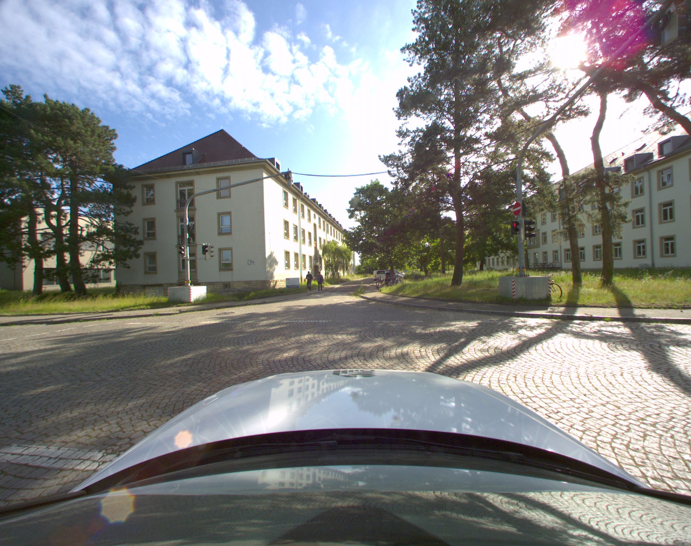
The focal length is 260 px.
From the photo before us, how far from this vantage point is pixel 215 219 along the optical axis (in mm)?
25150

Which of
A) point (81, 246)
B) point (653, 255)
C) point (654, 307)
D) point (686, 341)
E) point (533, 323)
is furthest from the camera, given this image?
point (653, 255)

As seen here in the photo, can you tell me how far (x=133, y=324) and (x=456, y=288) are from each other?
16088 millimetres

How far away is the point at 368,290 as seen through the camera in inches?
862

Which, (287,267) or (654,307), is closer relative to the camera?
(654,307)

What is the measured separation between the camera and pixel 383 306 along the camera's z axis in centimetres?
1138

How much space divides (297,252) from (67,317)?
2236cm

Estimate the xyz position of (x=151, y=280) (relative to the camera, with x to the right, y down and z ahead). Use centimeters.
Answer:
(-2020, 85, 2620)

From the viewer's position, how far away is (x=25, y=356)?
5383mm

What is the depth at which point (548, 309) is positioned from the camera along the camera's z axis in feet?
29.3

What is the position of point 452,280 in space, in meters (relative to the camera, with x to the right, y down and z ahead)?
(7.48, 0.68, 19.01)

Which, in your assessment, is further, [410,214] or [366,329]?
[410,214]

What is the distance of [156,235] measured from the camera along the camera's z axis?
85.7ft

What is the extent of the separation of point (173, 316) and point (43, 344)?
5.11m

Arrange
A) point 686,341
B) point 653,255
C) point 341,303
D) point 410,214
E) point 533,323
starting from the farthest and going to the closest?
1. point 653,255
2. point 410,214
3. point 341,303
4. point 533,323
5. point 686,341

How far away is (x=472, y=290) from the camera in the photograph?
1497 cm

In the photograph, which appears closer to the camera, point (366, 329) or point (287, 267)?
point (366, 329)

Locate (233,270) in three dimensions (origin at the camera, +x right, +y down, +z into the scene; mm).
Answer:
(-11239, -86, 24875)

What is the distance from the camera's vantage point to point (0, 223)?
2060 cm

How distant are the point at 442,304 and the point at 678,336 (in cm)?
656

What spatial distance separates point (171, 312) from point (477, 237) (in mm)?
20573

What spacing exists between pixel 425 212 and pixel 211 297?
1429 cm

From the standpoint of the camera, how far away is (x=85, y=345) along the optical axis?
610 centimetres
